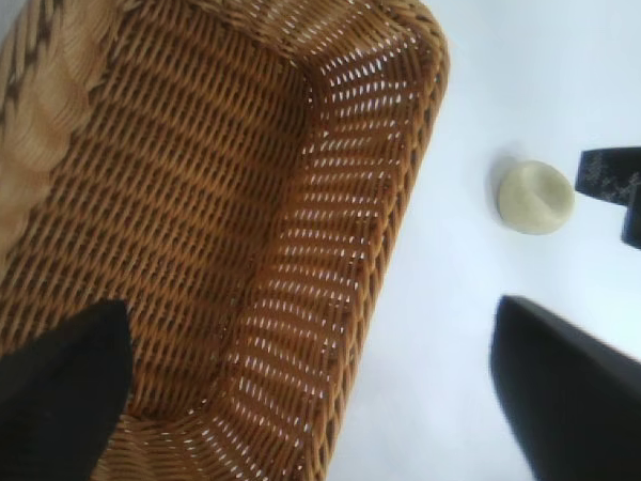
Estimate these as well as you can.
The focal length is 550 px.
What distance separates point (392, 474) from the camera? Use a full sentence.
From the lens, point (392, 474) is about 40.8 cm away.
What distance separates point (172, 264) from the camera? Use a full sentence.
From the lens, point (172, 264) is about 29.3 cm away.
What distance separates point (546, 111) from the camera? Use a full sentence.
From the lens, point (546, 111) is about 48.3 cm away.
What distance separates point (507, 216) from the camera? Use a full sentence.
From the lens, point (507, 216) is about 45.5 cm away.
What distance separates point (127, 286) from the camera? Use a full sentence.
From the lens, point (127, 286) is about 27.9 cm away.
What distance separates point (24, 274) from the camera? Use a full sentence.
From the lens, point (24, 274) is about 25.6 cm away.
